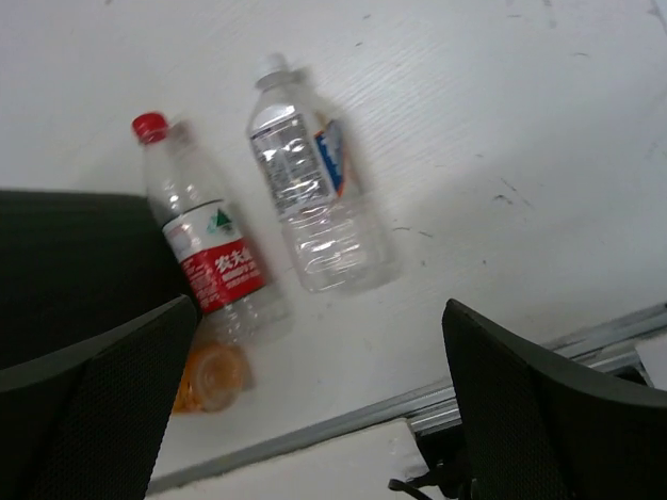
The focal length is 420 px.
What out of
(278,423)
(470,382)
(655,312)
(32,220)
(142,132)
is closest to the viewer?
(470,382)

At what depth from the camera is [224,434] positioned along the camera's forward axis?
0.468m

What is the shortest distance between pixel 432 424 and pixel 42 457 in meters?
0.376

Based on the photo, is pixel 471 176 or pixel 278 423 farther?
pixel 278 423

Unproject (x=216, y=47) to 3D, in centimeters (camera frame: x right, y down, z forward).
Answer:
(-10.7, -18.6, 38.5)

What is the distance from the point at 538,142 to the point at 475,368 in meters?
0.266

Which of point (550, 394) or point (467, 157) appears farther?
point (467, 157)

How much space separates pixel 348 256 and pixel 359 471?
9.14 inches

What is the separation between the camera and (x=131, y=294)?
0.334 m

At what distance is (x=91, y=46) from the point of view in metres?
0.426

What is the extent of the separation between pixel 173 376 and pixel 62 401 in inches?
2.10

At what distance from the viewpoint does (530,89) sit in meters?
0.317

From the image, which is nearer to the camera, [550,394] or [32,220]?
[550,394]

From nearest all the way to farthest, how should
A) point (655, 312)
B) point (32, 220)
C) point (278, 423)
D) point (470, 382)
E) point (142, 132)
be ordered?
point (470, 382) < point (32, 220) < point (655, 312) < point (142, 132) < point (278, 423)

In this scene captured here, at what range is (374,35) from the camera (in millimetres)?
343

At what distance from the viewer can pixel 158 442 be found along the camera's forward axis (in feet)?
0.398

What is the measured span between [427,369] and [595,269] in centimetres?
16.2

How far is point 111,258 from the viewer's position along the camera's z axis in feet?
1.065

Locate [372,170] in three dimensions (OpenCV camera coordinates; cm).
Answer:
(3.4, -6.9, 36.2)

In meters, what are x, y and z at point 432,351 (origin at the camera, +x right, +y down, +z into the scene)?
(0.089, 0.092, 0.377)

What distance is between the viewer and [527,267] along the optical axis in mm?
339

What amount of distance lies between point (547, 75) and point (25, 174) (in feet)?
1.806

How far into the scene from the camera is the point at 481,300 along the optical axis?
0.355 meters
